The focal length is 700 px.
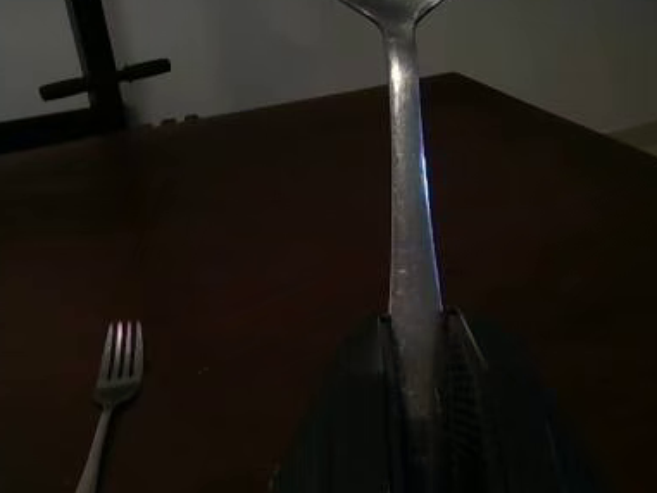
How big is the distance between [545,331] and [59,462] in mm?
238

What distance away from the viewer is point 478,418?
0.268ft

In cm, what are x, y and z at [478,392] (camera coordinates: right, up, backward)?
(1.8, -1.8, -8.5)

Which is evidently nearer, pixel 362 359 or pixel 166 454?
pixel 362 359

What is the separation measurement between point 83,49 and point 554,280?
995mm

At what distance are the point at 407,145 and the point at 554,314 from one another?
0.275 meters

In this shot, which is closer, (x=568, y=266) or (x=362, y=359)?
(x=362, y=359)

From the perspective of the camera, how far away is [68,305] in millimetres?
414

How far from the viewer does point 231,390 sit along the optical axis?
0.332 meters

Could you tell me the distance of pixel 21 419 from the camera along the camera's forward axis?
0.325 m

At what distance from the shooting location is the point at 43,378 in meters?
0.352

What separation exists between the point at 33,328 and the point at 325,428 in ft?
1.170

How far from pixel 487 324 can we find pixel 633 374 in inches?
10.07

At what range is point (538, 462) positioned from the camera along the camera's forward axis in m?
0.074

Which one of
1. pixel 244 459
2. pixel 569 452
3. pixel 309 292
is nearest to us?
pixel 569 452

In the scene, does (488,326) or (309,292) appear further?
(309,292)

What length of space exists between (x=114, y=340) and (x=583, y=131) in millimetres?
454

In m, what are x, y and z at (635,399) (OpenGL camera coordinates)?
(0.136, -0.067, -0.305)

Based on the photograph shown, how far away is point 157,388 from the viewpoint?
33.7 centimetres

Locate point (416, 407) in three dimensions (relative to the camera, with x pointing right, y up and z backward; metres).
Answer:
(0.012, -0.022, -0.095)

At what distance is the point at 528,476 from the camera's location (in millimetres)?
73

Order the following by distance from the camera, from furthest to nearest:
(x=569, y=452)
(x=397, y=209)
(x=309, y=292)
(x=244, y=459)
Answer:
(x=309, y=292)
(x=244, y=459)
(x=397, y=209)
(x=569, y=452)

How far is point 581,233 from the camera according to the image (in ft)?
1.469
